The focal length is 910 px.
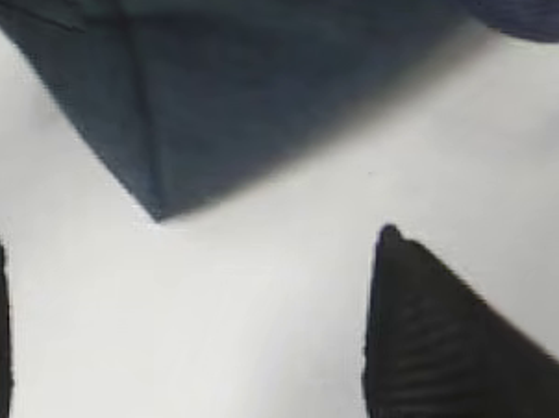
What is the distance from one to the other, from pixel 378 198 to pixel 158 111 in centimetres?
8.5

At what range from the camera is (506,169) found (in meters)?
0.299

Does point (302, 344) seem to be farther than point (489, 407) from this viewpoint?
Yes

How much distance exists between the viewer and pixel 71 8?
0.210m

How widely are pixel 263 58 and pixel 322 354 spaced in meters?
0.098

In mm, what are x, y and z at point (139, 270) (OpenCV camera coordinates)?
(-44, 20, 290)

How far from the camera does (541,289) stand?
0.285 m

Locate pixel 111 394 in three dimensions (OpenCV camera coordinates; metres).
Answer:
(-0.050, 0.055, 0.277)

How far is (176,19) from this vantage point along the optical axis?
0.688ft

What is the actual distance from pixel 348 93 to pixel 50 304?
0.378 feet

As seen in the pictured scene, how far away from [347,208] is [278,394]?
0.062 m

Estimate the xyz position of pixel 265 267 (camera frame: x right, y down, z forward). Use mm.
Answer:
(-5, 18, 290)

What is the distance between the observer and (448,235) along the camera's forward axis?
292 mm

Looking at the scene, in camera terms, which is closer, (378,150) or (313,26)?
(313,26)

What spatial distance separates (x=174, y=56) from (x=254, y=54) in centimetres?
2.0

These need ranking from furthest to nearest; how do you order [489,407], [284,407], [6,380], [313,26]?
1. [284,407]
2. [313,26]
3. [6,380]
4. [489,407]

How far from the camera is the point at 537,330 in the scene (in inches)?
11.07

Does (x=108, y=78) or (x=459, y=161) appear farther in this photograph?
(x=459, y=161)

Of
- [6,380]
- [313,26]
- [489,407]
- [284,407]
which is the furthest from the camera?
[284,407]

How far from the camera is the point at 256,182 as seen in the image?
0.983 ft

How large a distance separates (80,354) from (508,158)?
0.149 metres

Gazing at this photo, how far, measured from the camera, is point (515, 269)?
28.8 cm

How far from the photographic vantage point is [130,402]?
10.88 inches
